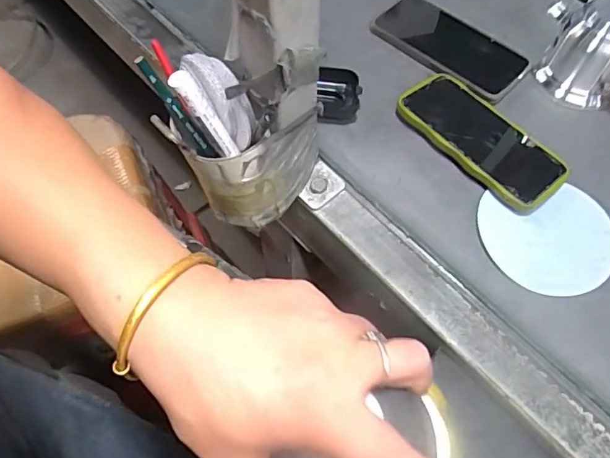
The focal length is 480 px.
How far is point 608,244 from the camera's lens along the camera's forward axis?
41.9 centimetres

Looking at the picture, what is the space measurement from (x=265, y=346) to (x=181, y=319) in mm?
36

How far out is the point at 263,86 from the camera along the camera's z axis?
1.097 ft

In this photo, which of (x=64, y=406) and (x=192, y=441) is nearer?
(x=192, y=441)

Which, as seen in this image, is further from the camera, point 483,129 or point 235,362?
point 483,129

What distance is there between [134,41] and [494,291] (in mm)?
459

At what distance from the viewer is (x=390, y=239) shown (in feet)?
1.36

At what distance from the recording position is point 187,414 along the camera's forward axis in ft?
0.64

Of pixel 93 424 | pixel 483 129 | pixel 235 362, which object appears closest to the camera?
pixel 235 362

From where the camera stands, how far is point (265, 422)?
0.633 ft

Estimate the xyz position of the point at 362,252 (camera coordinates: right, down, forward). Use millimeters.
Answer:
(49, 20, 408)

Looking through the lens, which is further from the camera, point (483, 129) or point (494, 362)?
point (483, 129)

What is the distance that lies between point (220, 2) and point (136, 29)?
10.1 centimetres

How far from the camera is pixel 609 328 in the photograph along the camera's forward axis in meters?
0.39

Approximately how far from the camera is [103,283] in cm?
20.0

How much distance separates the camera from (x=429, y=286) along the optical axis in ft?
1.29

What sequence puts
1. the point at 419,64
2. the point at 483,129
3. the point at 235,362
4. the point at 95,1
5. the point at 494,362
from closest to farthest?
the point at 235,362 → the point at 494,362 → the point at 483,129 → the point at 419,64 → the point at 95,1

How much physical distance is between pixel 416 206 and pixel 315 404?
0.28 meters

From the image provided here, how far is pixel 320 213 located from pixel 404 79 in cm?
19.4

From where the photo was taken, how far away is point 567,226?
1.394 ft

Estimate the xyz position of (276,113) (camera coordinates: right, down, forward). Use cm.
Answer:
(-2.1, -8.6, 35.7)

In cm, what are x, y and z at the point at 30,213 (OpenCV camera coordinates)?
(-12.2, -0.7, 21.5)

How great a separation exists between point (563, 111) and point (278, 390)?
1.505ft
